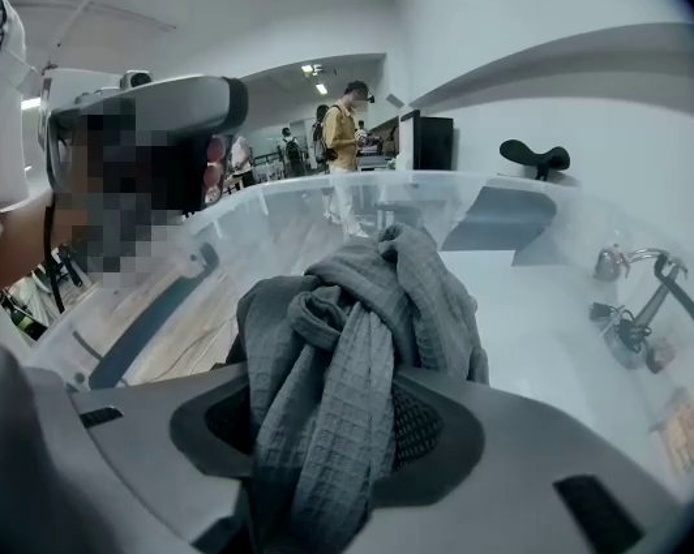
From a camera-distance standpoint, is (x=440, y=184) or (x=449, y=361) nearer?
(x=449, y=361)

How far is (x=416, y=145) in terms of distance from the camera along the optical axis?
1.022 metres

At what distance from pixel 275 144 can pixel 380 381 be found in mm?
4715

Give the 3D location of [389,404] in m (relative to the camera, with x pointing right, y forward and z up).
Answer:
(0.020, 0.081, -0.058)

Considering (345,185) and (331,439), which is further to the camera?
(345,185)

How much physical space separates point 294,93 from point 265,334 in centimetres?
472.5

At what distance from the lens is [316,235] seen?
0.272 metres

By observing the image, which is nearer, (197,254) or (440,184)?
(197,254)

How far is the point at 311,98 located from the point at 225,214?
4546 mm

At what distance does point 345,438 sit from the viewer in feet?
0.227

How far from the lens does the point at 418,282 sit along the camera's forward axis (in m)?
0.100

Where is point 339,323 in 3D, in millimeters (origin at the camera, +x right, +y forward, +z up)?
(-3, 91, -22)

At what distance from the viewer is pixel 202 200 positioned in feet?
0.393

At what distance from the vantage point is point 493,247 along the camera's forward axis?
0.858 ft

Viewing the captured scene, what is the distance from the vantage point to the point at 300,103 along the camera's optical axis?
10.086ft

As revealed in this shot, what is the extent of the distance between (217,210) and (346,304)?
0.175 m

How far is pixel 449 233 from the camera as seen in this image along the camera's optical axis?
0.256 m

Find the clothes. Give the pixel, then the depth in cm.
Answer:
[346,331], 8.7 cm
